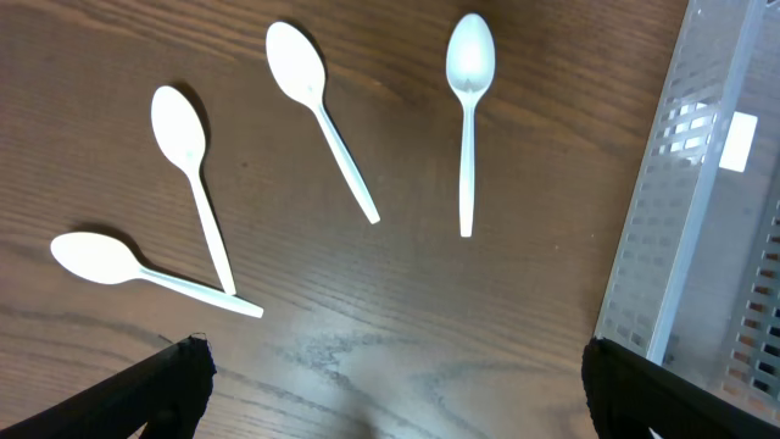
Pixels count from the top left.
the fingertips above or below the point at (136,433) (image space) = above
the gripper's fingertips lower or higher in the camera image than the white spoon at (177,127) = lower
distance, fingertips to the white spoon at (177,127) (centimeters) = 28.9
